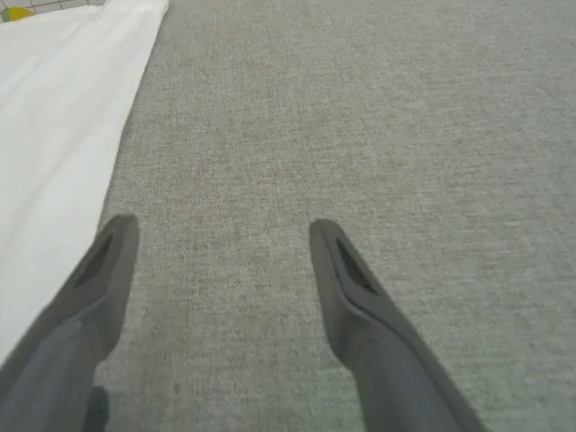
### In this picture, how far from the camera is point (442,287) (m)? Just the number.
0.122

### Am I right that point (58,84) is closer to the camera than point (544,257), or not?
no

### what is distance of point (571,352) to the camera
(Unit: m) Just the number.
0.111

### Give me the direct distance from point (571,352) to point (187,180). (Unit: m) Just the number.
0.111

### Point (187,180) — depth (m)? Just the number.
0.148

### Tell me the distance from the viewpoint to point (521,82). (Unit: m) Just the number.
0.177

